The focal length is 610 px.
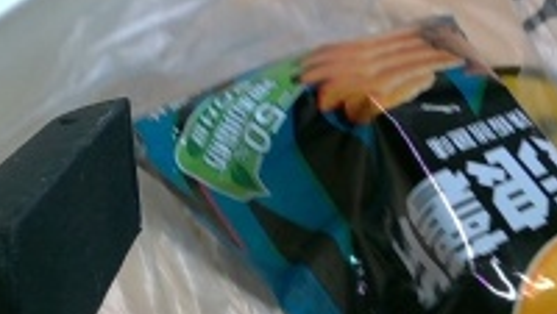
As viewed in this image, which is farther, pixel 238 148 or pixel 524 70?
pixel 524 70

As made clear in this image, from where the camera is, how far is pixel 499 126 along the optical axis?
163 millimetres

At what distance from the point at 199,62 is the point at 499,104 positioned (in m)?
0.110

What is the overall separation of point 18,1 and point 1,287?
15.5cm

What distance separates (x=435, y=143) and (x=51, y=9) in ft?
0.472

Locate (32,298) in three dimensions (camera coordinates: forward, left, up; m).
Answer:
(0.070, 0.027, -0.015)

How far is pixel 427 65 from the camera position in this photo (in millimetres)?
187

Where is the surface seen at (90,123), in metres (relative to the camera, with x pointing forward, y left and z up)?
(0.089, 0.027, 0.005)

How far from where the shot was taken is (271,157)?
0.190 meters

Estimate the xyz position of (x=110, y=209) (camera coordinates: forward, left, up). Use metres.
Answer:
(0.090, 0.024, -0.007)

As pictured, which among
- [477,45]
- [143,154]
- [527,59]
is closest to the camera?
[143,154]

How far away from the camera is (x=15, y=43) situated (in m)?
0.212

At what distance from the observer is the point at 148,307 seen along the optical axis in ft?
0.751

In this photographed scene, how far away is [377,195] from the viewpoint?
0.176 metres

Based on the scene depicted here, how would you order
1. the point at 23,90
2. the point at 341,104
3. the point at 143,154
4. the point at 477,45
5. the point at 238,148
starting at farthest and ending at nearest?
the point at 477,45
the point at 23,90
the point at 143,154
the point at 238,148
the point at 341,104

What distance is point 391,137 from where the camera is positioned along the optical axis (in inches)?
6.40

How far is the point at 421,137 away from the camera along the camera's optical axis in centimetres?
15.9

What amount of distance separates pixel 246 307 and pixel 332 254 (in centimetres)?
4.8

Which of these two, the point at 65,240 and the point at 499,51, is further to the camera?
the point at 499,51

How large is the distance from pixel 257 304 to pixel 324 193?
0.220 ft

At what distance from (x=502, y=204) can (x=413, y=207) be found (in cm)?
2.2

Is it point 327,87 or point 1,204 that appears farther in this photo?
point 327,87

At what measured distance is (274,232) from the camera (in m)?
0.209
